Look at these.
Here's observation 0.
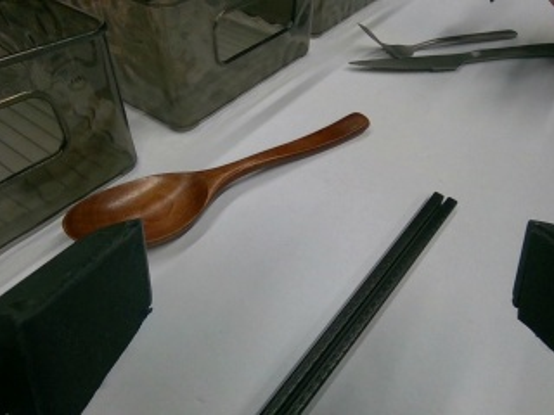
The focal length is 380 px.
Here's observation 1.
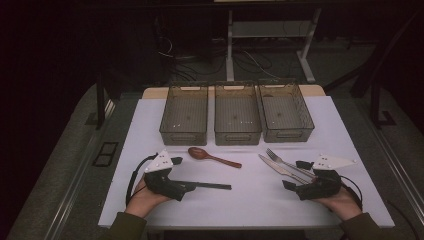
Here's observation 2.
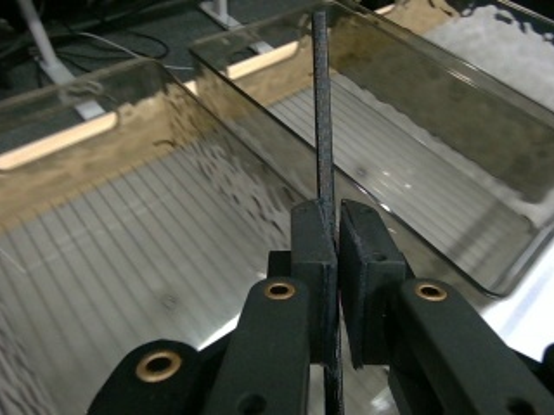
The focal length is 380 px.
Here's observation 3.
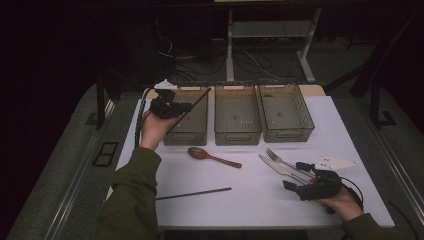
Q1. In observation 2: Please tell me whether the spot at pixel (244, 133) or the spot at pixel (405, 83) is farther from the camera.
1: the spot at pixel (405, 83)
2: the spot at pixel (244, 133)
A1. 1

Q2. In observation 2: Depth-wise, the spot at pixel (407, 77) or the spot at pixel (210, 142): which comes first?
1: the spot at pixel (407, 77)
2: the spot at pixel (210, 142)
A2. 2

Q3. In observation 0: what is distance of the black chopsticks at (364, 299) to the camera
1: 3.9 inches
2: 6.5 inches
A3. 2

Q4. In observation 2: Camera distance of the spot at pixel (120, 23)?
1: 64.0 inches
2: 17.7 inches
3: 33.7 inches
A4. 1

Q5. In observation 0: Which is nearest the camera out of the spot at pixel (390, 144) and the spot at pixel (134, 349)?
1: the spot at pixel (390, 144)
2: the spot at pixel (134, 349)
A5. 2

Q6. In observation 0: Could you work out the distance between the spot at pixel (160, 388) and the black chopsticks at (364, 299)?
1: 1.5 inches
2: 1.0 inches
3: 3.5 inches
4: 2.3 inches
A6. 3

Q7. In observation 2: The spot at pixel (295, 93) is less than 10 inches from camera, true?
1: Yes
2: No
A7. 2

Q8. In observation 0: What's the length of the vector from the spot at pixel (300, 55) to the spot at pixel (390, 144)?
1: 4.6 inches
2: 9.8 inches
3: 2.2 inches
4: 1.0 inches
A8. 1

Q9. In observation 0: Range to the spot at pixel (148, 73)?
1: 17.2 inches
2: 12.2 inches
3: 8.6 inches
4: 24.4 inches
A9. 3

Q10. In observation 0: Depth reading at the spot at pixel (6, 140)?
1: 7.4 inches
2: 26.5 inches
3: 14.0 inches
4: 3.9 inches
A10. 1

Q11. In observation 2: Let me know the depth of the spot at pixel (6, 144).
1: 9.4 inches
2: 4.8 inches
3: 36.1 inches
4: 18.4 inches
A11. 1

